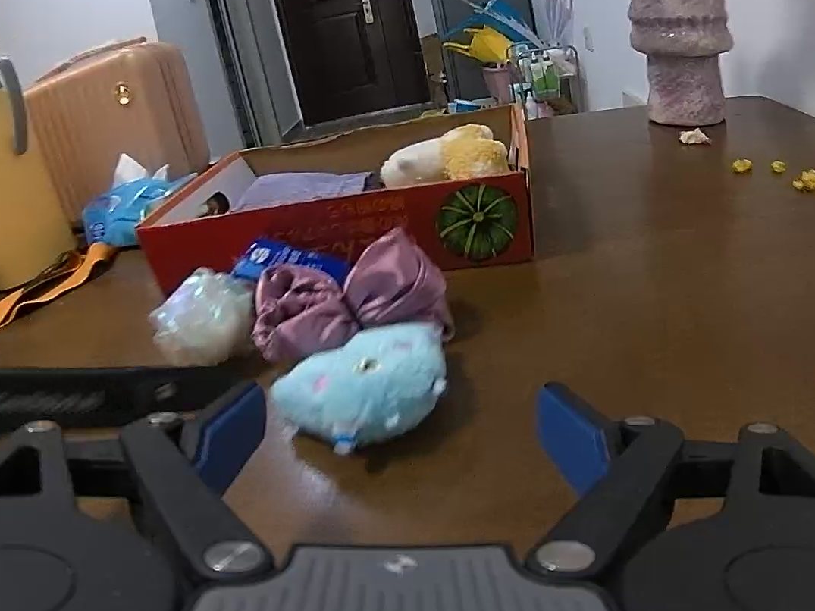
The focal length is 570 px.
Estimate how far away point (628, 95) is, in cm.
151.4
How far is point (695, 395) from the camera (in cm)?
24.7
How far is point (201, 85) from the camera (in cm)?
313.0
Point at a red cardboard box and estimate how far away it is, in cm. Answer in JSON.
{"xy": [466, 222], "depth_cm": 39.7}
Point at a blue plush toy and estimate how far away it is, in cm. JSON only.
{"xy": [369, 390], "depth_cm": 25.6}
